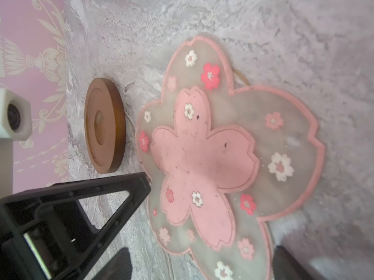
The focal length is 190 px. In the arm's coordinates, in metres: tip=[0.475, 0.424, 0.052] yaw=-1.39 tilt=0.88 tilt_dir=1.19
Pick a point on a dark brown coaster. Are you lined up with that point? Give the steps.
Dark brown coaster: pixel (103, 124)
Going straight down, the gripper lands at: (231, 238)
Offset right in the image ≈ -0.185 m
Offset up in the image ≈ 0.073 m
Image right, in the arm's axes = (cos(yaw), sin(yaw)) = (cos(-1.39), sin(-1.39)) = (0.180, -0.984)
Image up, in the arm's axes = (-sin(yaw), cos(yaw)) = (0.984, 0.180)
Move = offset right × image right + offset up × image up = -0.185 × (0.180, -0.984) + 0.073 × (0.984, 0.180) = (0.039, 0.195) m
Target = tip + move = (0.475, 0.424) + (0.039, 0.195) = (0.514, 0.619) m
Length of the move = √(0.039² + 0.195²) = 0.199 m
Lined up (within 0.02 m)? 0.199 ≥ 0.02, so no
